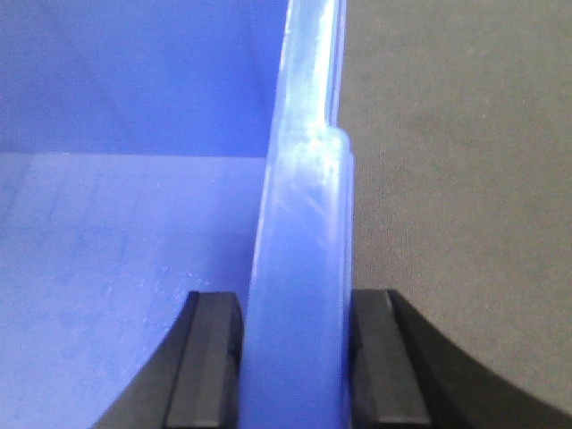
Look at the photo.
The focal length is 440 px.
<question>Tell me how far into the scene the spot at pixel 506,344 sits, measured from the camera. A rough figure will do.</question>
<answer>38 centimetres</answer>
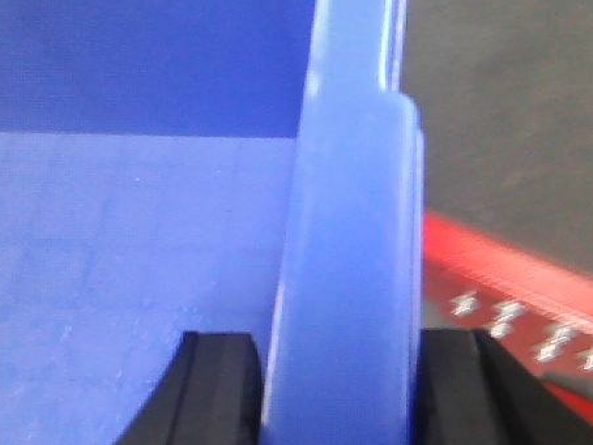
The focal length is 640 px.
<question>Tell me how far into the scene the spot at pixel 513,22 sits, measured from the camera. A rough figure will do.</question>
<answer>57 centimetres</answer>
